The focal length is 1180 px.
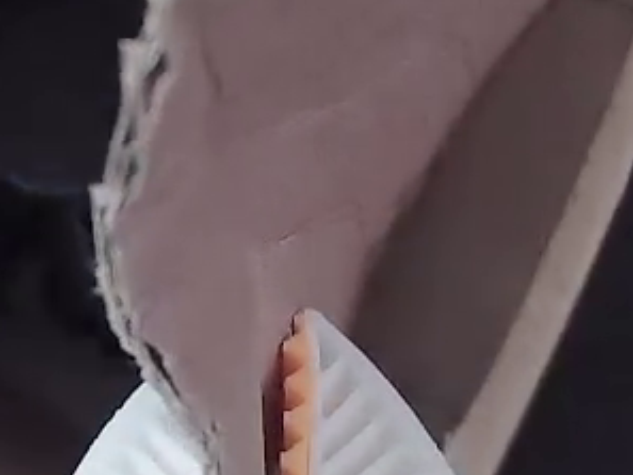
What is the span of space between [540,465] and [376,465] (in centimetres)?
10.2

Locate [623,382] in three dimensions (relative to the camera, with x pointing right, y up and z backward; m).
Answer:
(0.059, -0.028, -0.215)

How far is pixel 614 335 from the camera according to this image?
0.217 metres

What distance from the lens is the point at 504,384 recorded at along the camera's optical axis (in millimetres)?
132

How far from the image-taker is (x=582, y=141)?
134 mm

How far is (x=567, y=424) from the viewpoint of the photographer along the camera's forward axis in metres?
0.216

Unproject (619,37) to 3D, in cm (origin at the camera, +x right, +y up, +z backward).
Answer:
(3.7, 2.4, -13.6)

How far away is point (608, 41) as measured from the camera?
137 millimetres

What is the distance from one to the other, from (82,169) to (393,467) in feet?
0.369

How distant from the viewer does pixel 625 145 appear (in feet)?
0.439

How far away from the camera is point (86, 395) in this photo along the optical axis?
22.4 cm

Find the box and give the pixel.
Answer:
[5, 120]

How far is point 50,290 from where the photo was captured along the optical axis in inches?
8.83
